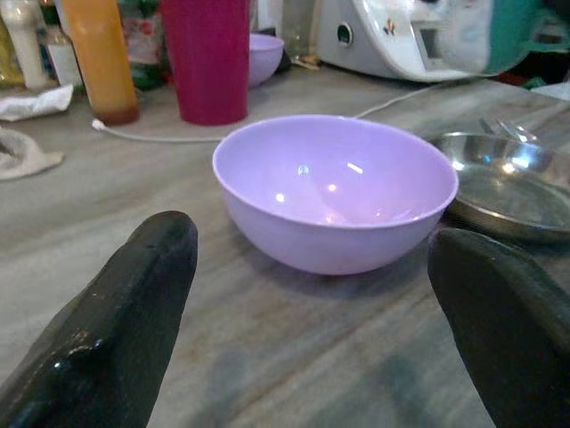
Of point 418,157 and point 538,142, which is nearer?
point 418,157

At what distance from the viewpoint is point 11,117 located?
410mm

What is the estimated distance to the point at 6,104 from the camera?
0.42 metres

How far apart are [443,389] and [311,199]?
15.1 centimetres

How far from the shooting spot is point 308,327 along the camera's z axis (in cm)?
19.7

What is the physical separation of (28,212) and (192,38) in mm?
230

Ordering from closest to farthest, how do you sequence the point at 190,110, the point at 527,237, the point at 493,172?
the point at 527,237 < the point at 493,172 < the point at 190,110

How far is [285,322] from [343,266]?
0.04 metres

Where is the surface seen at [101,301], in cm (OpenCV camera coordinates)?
(-3.2, 1.5, 6.1)

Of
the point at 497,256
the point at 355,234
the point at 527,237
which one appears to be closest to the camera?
the point at 497,256

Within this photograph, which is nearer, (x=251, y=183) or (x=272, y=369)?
(x=272, y=369)

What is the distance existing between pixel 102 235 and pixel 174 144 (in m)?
0.16

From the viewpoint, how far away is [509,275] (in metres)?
0.07

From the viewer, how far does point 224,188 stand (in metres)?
0.19

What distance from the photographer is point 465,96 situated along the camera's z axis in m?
0.59

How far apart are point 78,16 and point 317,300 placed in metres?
0.36

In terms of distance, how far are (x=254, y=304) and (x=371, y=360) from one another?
7.0 cm

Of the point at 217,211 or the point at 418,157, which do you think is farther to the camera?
the point at 217,211

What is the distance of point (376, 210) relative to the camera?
10.31 inches

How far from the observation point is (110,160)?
1.154 ft

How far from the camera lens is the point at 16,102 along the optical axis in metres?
0.43

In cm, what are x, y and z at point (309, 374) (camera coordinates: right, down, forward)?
(1.0, 7.8, 17.4)

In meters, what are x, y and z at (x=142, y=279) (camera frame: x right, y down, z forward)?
(-0.027, 0.012, 0.067)
